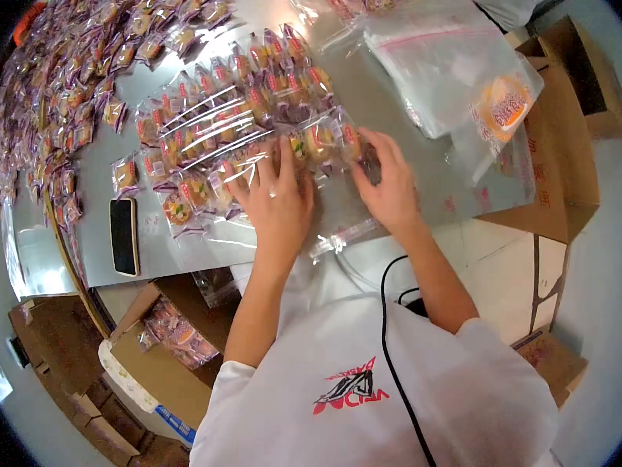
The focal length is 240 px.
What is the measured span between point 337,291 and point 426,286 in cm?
17.6

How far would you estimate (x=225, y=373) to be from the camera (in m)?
0.30

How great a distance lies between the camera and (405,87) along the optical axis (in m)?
0.34

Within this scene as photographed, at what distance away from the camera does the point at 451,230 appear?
1.06 meters

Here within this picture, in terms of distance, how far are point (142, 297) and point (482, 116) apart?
1.01 meters

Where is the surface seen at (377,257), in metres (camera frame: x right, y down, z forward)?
(0.130, 0.047, 0.460)

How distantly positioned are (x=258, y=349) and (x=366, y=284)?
0.23m

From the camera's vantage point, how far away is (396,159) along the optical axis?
294 mm

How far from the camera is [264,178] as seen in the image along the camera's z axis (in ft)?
0.99

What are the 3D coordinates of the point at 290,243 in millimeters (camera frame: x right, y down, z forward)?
(-27, 12, 309)

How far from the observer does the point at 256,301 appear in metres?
0.32

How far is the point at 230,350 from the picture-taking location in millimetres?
336

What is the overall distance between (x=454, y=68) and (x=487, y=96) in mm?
90

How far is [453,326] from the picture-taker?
300mm

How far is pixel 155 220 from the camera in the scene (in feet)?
1.35

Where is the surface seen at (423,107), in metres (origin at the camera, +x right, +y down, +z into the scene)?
(0.192, -0.217, 0.336)
